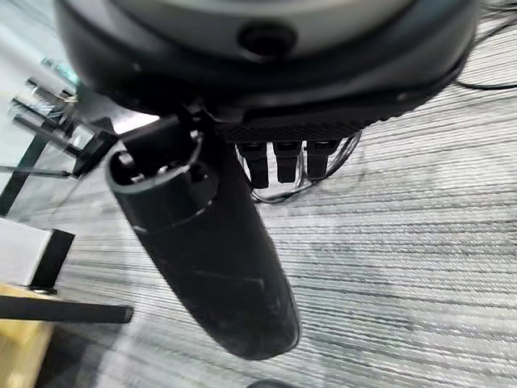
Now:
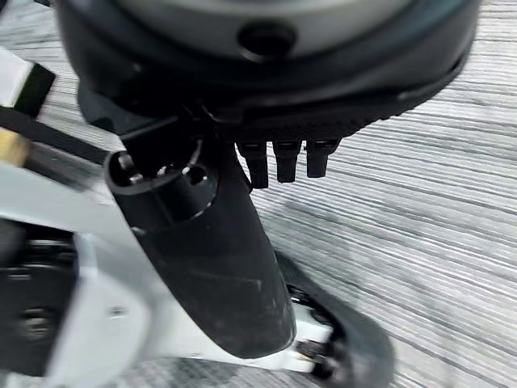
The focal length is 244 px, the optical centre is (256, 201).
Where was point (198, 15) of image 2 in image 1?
on the gripper
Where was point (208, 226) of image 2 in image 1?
on the gripper
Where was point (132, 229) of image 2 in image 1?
on the gripper
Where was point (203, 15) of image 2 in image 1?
on the gripper
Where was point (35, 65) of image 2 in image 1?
[54, 233]
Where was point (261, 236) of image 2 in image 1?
on the gripper
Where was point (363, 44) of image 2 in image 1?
on the gripper
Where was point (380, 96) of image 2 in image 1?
on the gripper
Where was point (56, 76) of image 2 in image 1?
[72, 237]
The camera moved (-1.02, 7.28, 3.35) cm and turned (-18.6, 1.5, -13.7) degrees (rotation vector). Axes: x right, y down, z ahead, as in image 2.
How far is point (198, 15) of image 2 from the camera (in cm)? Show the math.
Same point in image 1: it moves with the camera, so can't triangulate
Depth ≈ 3.9 cm
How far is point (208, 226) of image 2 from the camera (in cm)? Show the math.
Same point in image 1: it moves with the camera, so can't triangulate
Depth ≈ 6.9 cm
